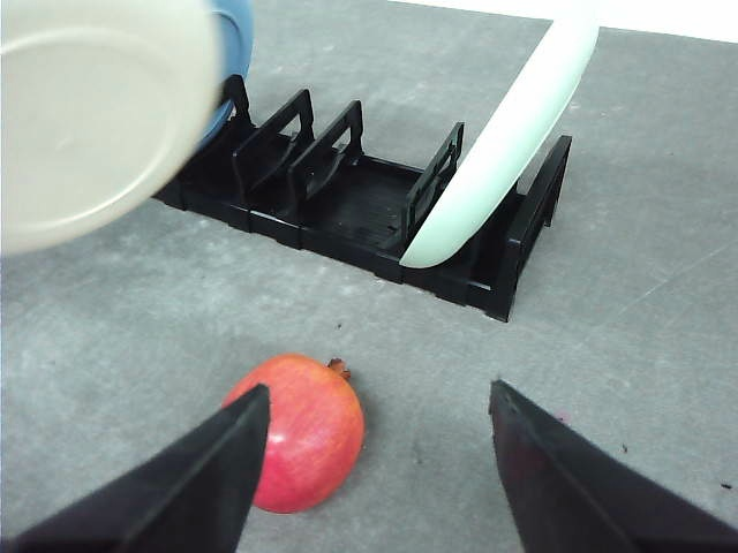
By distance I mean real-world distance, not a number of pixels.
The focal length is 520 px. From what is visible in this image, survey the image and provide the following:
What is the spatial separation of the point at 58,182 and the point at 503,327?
0.926ft

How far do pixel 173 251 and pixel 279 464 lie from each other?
9.80 inches

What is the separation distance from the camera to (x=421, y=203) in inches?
14.87

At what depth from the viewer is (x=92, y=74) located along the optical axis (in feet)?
0.848

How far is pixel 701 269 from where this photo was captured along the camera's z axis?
37.9cm

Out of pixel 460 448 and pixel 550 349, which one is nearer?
pixel 460 448

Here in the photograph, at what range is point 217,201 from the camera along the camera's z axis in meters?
0.438

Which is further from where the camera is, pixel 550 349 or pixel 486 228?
pixel 550 349

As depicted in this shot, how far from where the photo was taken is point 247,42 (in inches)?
17.70

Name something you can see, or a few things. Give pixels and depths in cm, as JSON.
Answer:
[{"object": "pomegranate", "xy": [306, 432], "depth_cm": 25.2}, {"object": "white plate", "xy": [92, 114], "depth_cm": 26.8}]

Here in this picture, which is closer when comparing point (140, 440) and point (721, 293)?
point (140, 440)

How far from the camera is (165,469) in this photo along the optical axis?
0.085m

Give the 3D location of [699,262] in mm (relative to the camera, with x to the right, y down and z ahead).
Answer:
(234, -10, 383)

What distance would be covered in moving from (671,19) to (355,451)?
0.609 metres

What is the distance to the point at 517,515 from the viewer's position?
0.107 metres

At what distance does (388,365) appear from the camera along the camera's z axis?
348 mm

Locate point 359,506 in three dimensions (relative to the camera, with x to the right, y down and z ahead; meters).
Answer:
(-0.011, 0.129, 0.291)

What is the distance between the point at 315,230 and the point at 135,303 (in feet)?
0.483
